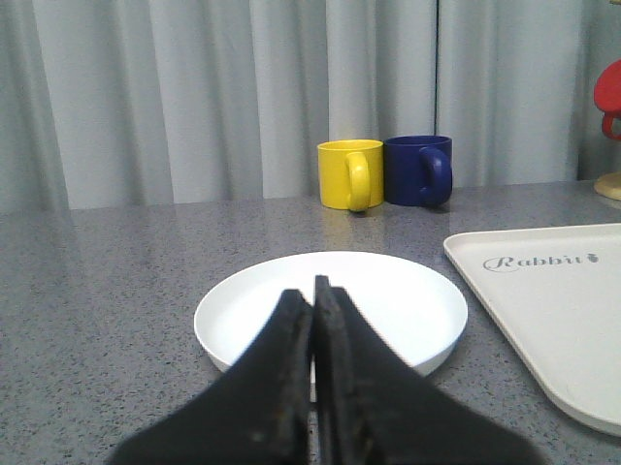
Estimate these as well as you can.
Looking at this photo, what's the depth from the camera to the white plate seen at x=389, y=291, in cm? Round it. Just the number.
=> 38
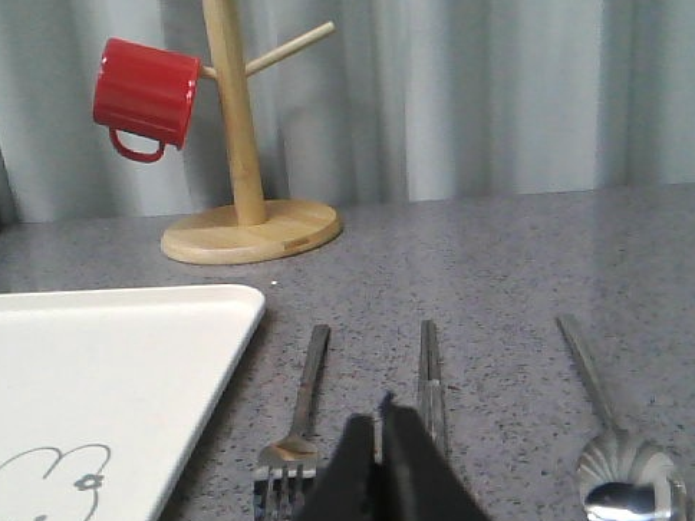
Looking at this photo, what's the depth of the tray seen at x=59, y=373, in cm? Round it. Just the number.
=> 39
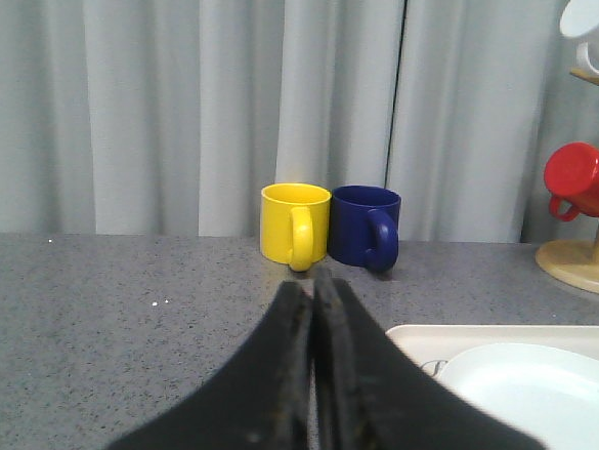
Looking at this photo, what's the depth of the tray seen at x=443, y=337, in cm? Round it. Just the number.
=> 48
